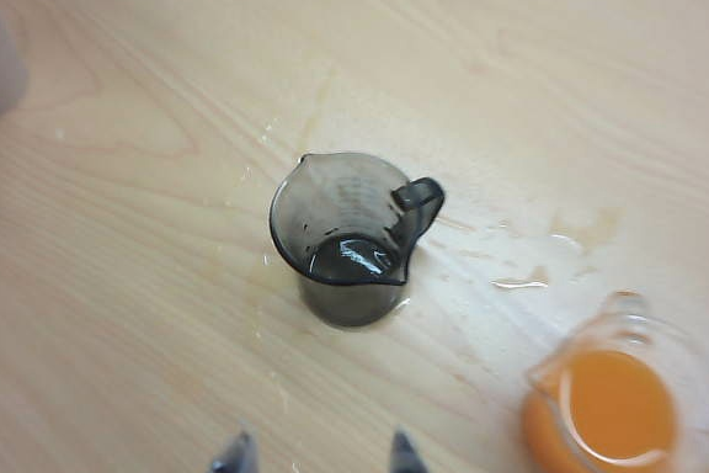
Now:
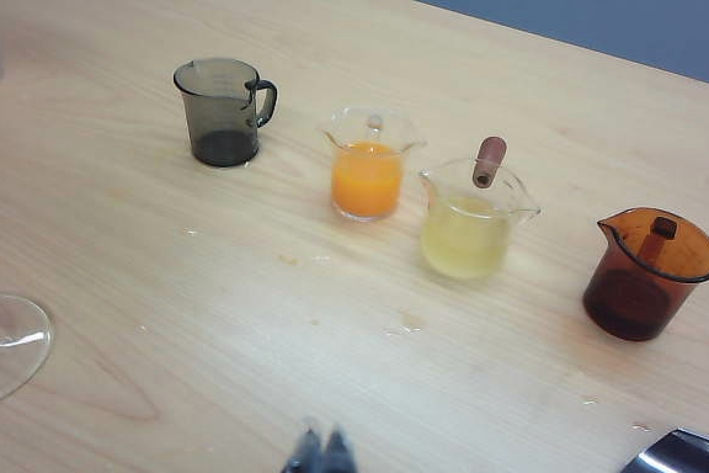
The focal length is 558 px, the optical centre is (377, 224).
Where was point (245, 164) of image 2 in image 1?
[384, 320]
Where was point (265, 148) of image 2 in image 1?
[414, 280]
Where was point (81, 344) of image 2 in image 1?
out of view
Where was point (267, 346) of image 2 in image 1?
out of view
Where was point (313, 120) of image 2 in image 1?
[495, 207]
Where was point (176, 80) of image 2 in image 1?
[275, 229]
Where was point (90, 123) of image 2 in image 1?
[150, 206]
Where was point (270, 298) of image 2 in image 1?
out of view
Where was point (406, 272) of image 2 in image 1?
out of view
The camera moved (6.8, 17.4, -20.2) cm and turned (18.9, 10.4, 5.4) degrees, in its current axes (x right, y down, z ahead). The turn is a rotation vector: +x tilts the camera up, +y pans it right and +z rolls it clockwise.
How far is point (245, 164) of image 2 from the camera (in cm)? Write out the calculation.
Match in image 1: (384, 320)
Lens distortion: small
With the camera's turn undone = (384, 320) rotated by (-18.9, -10.4, -5.4) degrees = (295, 536)
Shift in y = 536 - 164 = 372 px
Pixels from centre = 536 - 224 = 312 px
Depth = (focal length * move down - pixels from centre * move ahead) / shift = (558 * 17.4 - 312 * (-20.2)) / 372 = (9709.2 - (-6302.4)) / 372 = 16011.6 / 372 = 43.0 cm
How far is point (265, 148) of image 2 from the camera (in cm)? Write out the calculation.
Match in image 1: (414, 280)
Lens distortion: small
With the camera's turn undone = (414, 280) rotated by (-18.9, -10.4, -5.4) degrees = (325, 481)
Shift in y = 481 - 148 = 333 px
Pixels from centre = 481 - 224 = 257 px
Depth = (focal length * move down - pixels from centre * move ahead) / shift = (558 * 17.4 - 257 * (-20.2)) / 333 = (9709.2 - (-5191.4)) / 333 = 14900.6 / 333 = 44.7 cm
